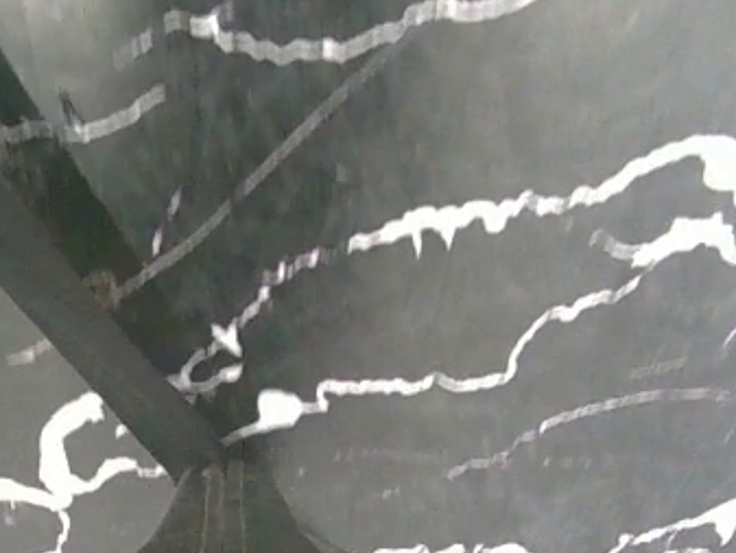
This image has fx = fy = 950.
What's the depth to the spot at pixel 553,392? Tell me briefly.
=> In this image, the depth of the spot at pixel 553,392 is roughly 14.1 cm.
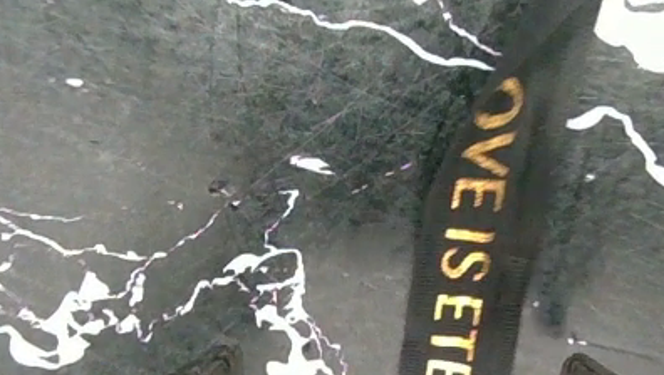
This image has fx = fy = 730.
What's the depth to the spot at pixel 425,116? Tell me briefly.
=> In this image, the depth of the spot at pixel 425,116 is roughly 13.3 cm.
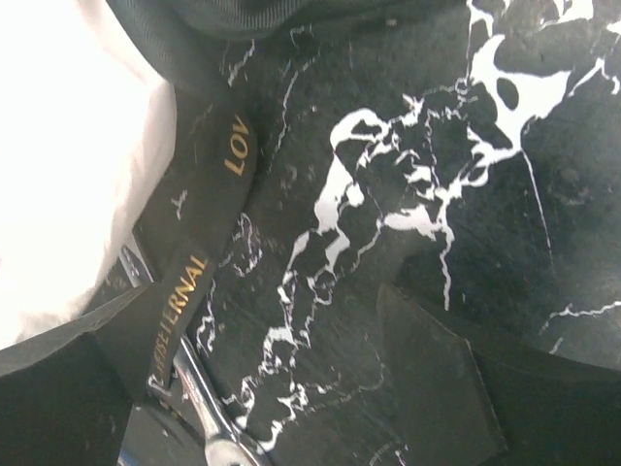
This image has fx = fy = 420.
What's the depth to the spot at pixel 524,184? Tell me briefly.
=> In this image, the depth of the spot at pixel 524,184 is roughly 13.6 cm.
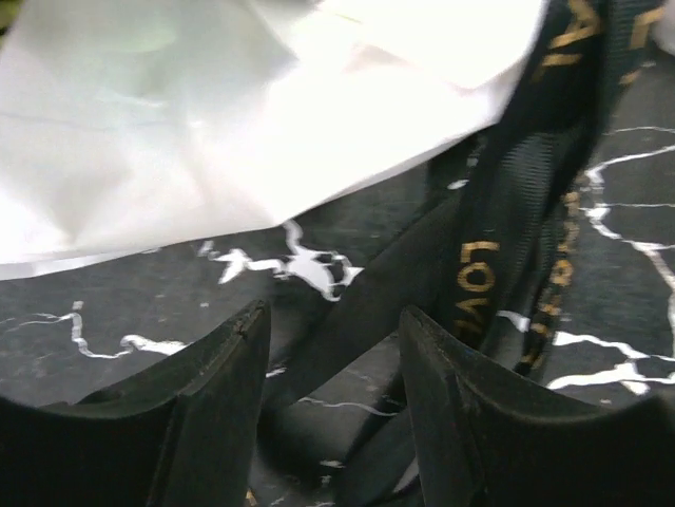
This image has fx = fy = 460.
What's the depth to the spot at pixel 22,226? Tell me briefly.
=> In this image, the depth of the spot at pixel 22,226 is roughly 9.7 cm.
